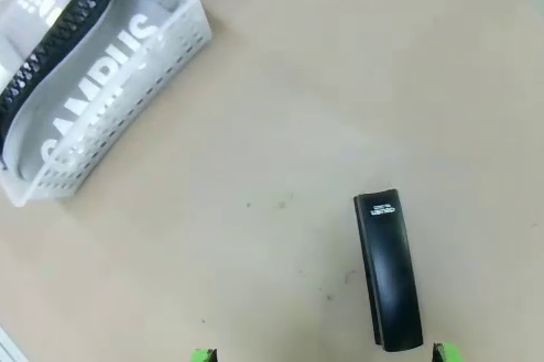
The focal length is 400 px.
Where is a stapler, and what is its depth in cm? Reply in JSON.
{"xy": [389, 270], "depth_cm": 26.4}
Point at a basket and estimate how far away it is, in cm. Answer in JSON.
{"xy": [161, 54], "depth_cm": 27.3}
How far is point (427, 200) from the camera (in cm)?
30.3
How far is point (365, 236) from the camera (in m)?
0.274
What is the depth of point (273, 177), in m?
0.311
